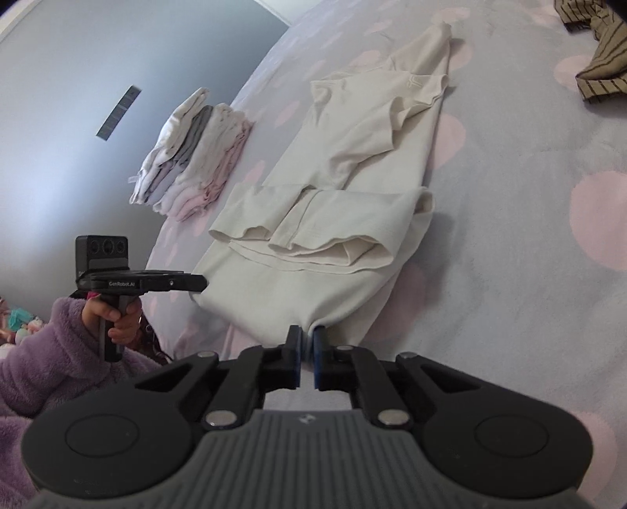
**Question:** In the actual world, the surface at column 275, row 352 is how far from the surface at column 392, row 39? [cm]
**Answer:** Approx. 53.3 cm.

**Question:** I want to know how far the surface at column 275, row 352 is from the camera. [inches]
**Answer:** Approx. 4.1 in.

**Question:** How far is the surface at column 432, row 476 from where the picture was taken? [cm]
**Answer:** Approx. 3.7 cm.

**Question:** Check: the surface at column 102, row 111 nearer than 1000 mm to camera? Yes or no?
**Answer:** No.

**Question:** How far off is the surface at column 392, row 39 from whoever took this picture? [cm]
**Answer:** Approx. 38.7 cm.

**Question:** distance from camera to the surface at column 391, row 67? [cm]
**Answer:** Approx. 29.6 cm.

